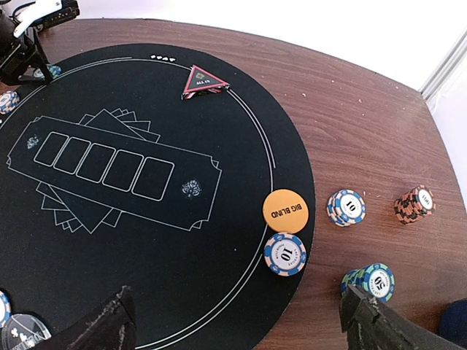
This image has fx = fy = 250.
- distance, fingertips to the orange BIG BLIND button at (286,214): 15.9 cm
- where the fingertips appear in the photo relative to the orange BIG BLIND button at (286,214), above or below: below
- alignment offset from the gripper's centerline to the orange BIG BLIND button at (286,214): right: 4.7 cm; down: 4.9 cm
